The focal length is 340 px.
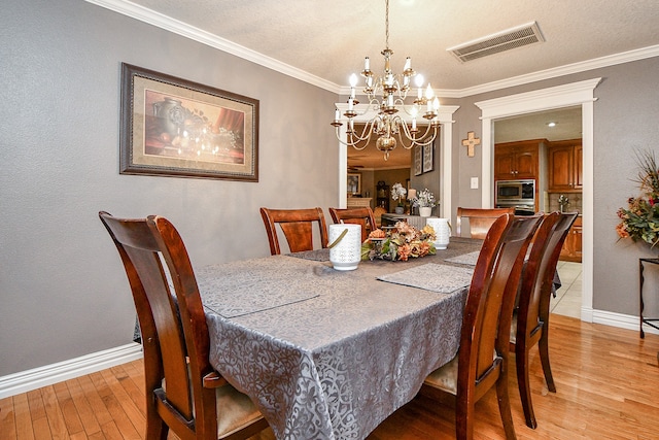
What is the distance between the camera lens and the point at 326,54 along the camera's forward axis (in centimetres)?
294

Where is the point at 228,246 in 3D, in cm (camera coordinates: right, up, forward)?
(-83, -22, 283)

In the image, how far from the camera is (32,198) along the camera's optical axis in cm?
192

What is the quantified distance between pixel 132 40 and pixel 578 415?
11.0ft

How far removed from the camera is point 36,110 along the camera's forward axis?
1.92m

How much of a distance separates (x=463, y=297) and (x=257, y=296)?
0.67 metres

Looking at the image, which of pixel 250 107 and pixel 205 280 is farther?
pixel 250 107

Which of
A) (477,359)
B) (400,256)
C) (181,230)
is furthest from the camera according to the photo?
(181,230)

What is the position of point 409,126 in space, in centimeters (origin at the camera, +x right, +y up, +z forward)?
(104, 122, 449)

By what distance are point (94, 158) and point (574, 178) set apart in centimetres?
699

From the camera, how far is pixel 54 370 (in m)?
2.00

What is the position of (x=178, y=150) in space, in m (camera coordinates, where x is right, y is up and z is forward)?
(-1.09, 0.50, 2.49)

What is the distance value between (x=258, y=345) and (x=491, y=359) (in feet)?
3.15

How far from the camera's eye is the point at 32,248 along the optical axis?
192 cm

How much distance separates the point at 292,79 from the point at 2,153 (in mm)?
2266

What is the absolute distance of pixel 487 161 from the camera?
12.2 feet

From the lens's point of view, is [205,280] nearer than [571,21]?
Yes

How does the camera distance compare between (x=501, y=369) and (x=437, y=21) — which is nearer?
(x=501, y=369)

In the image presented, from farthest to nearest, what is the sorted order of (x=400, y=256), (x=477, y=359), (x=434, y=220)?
(x=434, y=220), (x=400, y=256), (x=477, y=359)

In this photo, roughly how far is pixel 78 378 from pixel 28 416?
389mm

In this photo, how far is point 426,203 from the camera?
4.60 m

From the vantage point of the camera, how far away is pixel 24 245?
1896 mm

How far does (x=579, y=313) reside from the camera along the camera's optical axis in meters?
3.30
